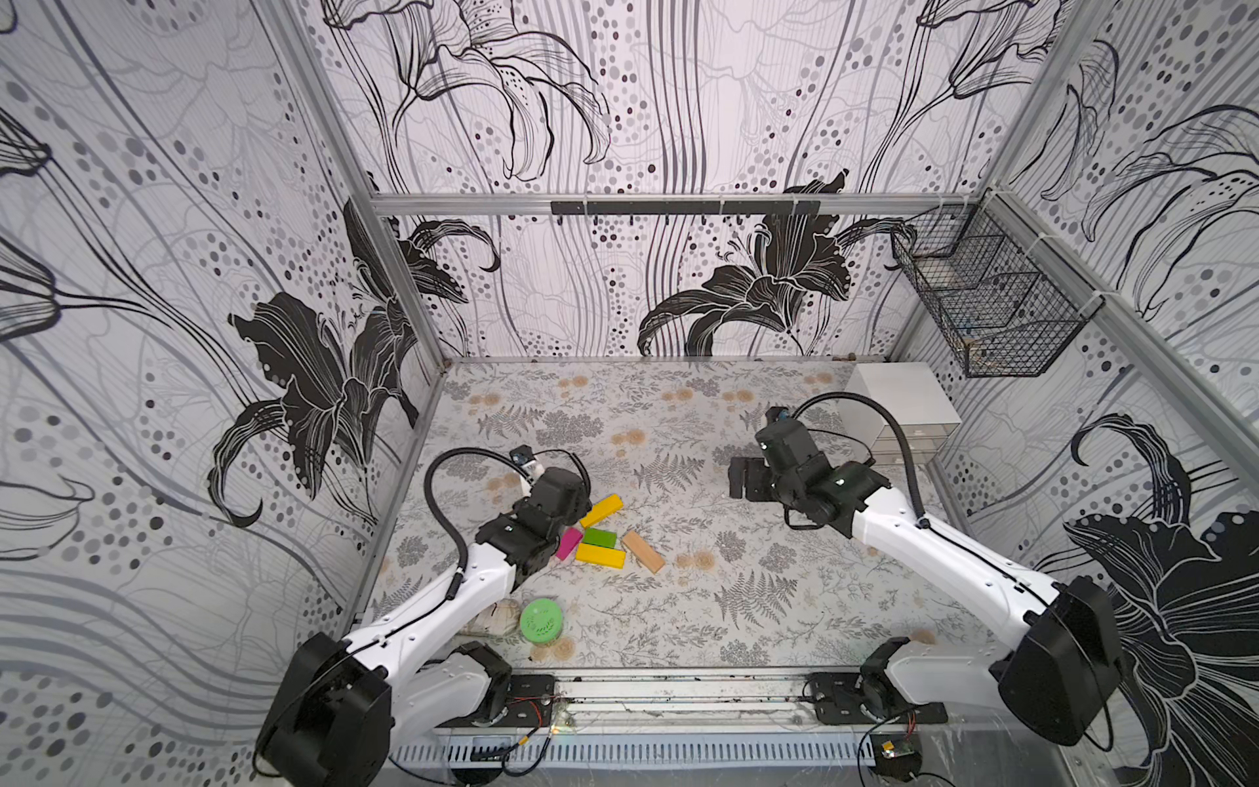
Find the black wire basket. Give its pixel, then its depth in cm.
(995, 290), 90.8 cm
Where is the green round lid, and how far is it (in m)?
(541, 620), 0.791 m
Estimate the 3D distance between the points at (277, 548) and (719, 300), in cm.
96.5
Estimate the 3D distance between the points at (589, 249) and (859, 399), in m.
0.65
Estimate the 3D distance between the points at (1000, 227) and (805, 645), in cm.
81.4
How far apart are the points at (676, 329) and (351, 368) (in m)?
0.71
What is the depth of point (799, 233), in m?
1.02
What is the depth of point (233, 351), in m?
0.65
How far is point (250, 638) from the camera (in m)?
0.69
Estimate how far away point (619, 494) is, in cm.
99.3
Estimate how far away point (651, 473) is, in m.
1.03
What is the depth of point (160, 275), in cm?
54.5
